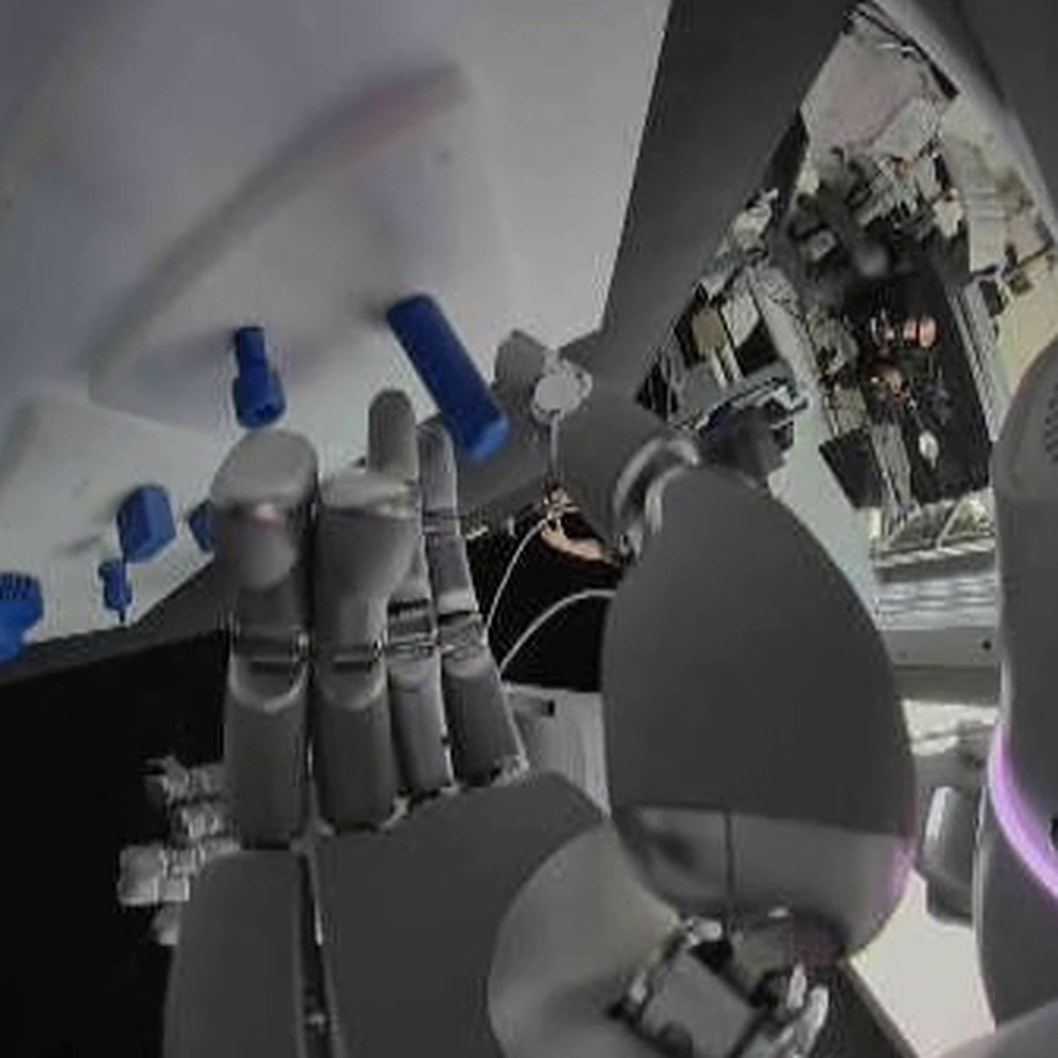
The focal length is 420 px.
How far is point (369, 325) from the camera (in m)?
0.125
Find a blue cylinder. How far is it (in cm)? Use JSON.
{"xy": [464, 401], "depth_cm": 11.1}
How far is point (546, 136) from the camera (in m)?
0.092
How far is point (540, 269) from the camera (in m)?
0.149
